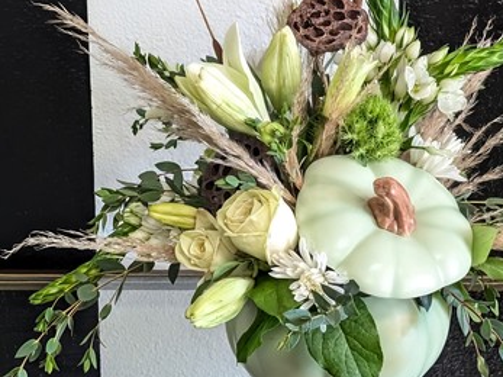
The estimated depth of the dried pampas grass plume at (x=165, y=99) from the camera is 109.4 centimetres.
